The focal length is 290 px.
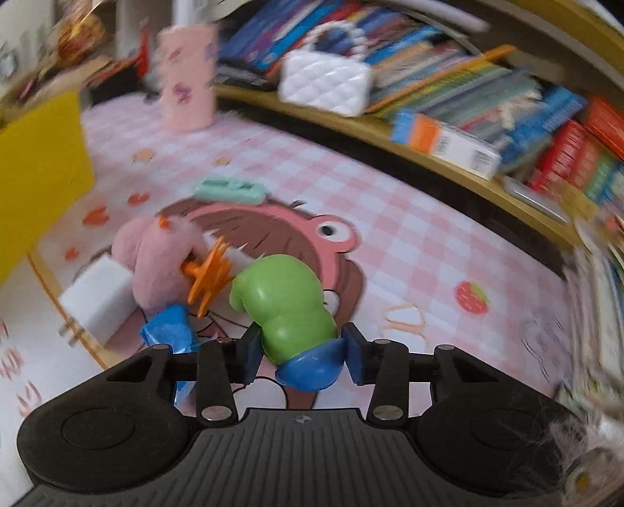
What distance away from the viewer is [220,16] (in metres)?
0.370

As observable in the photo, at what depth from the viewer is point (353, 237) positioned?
0.844 ft

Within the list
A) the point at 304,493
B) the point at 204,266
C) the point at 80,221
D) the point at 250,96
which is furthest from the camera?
the point at 250,96

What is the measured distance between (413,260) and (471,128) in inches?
9.53

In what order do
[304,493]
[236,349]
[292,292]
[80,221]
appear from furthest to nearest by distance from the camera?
[80,221] > [292,292] > [236,349] > [304,493]

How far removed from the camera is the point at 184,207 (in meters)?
0.255

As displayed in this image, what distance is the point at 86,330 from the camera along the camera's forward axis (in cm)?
13.6

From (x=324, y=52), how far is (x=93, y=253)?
389 millimetres

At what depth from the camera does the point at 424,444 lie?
4.5cm

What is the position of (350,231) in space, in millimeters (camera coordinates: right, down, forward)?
(45, -26, 263)

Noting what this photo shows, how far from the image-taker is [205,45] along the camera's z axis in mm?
298

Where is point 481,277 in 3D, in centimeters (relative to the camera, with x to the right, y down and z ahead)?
(17.6, 1.8, 24.6)

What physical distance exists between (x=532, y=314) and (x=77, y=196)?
1.615ft

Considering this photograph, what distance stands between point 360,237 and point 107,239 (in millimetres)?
228

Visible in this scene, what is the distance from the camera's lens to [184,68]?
1.006ft

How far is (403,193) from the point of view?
328 millimetres

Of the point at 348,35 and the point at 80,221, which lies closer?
the point at 80,221

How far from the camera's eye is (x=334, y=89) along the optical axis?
13.81 inches

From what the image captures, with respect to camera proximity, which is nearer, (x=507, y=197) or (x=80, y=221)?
(x=80, y=221)

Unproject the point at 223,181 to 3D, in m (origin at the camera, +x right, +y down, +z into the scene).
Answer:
(-0.074, -0.074, 0.263)

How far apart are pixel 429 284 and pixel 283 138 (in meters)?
0.283

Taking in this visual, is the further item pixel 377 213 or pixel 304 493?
pixel 377 213

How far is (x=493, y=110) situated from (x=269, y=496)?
1.453ft
